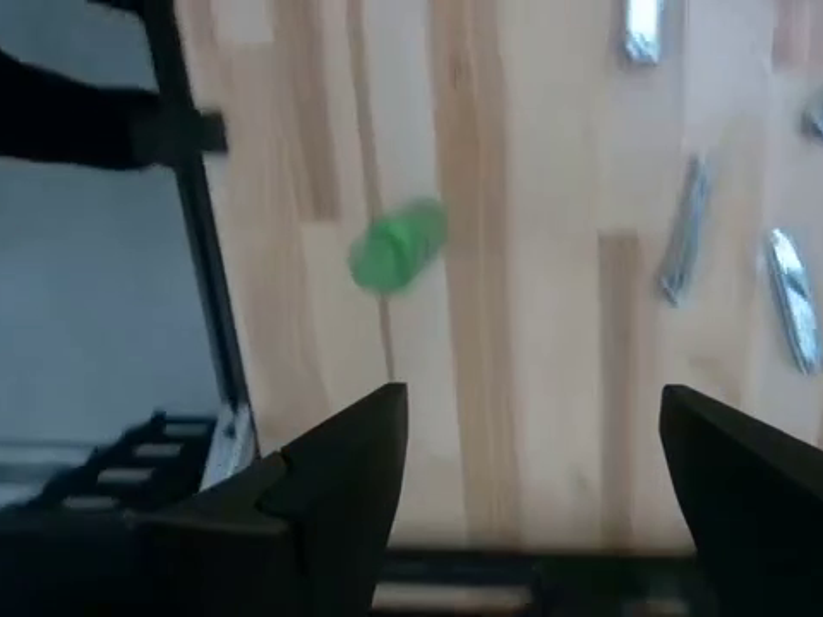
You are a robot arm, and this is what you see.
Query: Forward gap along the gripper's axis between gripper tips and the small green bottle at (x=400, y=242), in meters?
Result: Roughly 0.138 meters.
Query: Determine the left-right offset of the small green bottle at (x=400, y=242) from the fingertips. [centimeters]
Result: Best guess: 4.7 centimeters to the left.
